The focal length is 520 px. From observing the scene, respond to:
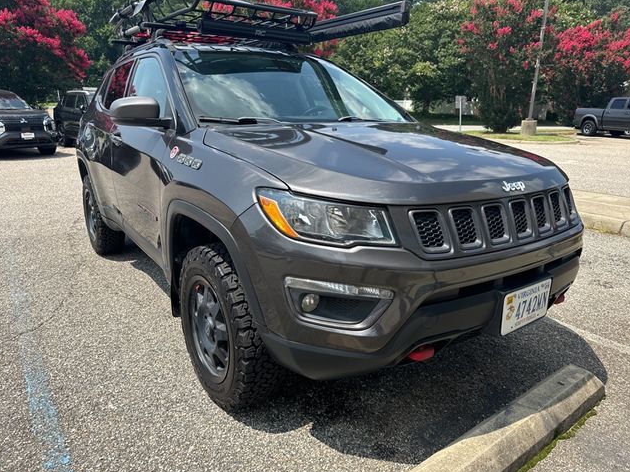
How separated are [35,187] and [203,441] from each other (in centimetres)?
797

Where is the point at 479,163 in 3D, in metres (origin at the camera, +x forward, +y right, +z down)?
(2.34, 0.75, -0.33)

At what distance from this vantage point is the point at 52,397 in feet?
8.67

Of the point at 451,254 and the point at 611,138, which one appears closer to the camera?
the point at 451,254

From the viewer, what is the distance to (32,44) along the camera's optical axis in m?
20.2

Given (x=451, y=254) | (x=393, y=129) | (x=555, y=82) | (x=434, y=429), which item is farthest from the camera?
(x=555, y=82)

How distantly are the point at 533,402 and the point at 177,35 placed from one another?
352cm

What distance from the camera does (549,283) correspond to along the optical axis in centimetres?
238

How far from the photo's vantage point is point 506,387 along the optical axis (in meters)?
2.79

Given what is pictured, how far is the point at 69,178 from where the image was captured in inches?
387

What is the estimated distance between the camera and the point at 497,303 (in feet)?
6.97

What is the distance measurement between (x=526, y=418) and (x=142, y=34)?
14.1ft

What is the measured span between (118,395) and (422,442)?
1.54m

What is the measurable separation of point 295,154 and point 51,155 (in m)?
13.3

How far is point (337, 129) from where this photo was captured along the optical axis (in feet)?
9.13

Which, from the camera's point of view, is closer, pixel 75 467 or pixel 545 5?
pixel 75 467

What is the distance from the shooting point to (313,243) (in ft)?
6.32

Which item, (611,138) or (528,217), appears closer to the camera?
(528,217)

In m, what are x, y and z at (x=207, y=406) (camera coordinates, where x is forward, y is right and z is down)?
(2.57, -0.53, 0.85)

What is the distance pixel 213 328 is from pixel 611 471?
1.84 meters

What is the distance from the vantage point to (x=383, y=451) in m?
2.27

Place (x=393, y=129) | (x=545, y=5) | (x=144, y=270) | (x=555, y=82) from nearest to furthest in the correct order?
1. (x=393, y=129)
2. (x=144, y=270)
3. (x=545, y=5)
4. (x=555, y=82)

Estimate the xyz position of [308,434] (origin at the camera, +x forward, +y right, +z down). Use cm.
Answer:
(238, -3, 92)
